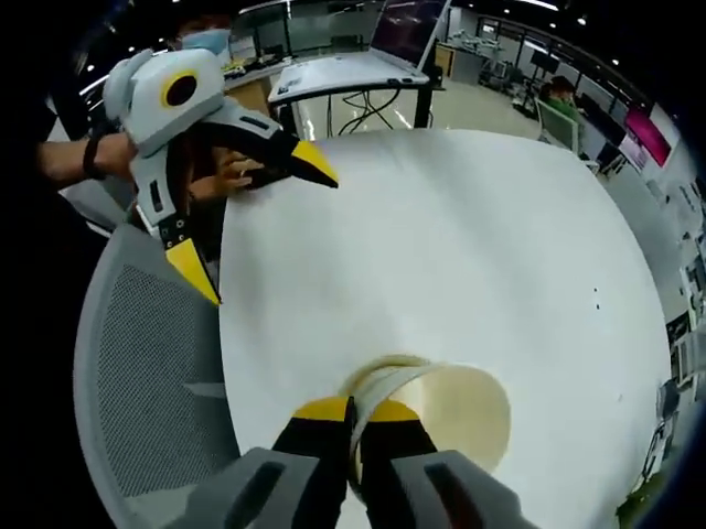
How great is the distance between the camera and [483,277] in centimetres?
27.9

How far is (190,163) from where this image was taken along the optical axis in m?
0.145

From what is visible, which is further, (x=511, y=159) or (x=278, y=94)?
(x=511, y=159)

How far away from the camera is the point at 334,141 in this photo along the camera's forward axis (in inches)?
16.60

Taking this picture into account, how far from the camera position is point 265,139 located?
0.148 m

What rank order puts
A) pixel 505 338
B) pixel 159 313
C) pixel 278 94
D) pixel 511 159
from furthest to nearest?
pixel 511 159, pixel 278 94, pixel 505 338, pixel 159 313

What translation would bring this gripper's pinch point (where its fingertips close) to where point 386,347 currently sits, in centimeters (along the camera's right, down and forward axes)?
(2.4, 1.6, 11.8)

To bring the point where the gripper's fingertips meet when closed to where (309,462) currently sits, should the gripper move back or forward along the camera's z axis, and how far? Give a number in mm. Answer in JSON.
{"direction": "back", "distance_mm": 79}

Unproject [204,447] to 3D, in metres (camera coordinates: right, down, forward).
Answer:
(-0.191, 0.212, 0.193)

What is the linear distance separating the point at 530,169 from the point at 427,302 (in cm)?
47.9

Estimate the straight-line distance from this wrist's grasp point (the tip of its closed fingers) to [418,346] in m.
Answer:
0.132

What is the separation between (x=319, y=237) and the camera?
31.1 cm

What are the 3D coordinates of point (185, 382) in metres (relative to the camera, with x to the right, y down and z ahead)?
(-0.205, 0.123, 0.209)

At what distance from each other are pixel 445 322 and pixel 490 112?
3314mm

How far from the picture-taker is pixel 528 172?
1.284 ft

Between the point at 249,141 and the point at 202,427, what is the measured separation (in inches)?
12.67

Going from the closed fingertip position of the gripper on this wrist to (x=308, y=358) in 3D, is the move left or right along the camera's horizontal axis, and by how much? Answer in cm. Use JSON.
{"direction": "left", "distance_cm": 6.2}

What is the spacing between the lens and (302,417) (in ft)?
0.268

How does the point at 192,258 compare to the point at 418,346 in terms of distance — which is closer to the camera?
the point at 192,258

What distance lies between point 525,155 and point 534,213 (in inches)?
9.93

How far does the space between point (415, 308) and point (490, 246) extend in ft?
0.522

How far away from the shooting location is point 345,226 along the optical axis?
31.7 cm

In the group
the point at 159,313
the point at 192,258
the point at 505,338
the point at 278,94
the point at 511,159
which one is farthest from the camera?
the point at 511,159

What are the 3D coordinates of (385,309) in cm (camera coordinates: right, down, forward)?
(3.6, 3.1, 26.5)

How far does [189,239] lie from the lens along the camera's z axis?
0.121 metres

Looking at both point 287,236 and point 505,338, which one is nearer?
point 505,338

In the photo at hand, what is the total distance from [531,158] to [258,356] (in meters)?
0.749
